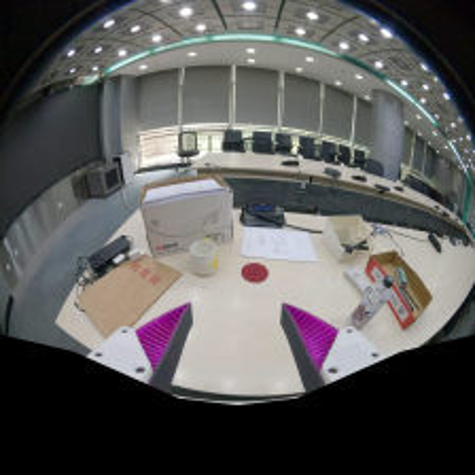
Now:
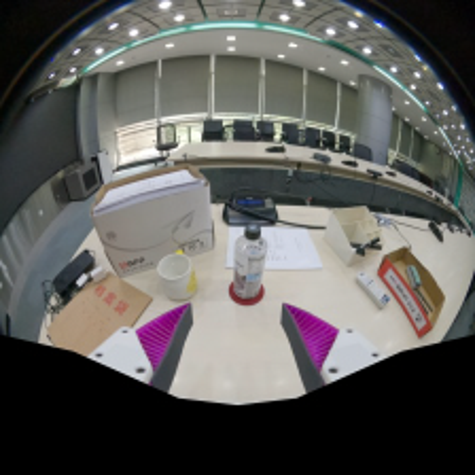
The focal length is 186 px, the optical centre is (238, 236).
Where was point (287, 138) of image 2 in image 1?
[303, 152]
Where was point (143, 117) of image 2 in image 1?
[165, 123]
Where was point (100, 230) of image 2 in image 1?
[146, 217]
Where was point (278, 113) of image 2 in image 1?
[296, 126]
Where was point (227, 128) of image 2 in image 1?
[247, 139]
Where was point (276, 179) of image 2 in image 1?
[290, 190]
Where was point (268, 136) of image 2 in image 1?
[285, 149]
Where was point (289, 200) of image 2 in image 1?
[299, 209]
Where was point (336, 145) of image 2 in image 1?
[350, 159]
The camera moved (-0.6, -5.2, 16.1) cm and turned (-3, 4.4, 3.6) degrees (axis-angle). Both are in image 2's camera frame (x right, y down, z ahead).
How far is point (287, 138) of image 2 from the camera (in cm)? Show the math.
Match in image 1: (303, 152)
Lens distortion: too large to triangulate
Depth by eye ≈ 426.3 cm
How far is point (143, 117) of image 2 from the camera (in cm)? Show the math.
Match in image 1: (165, 123)
Lens distortion: too large to triangulate
Depth by eye ≈ 353.9 cm
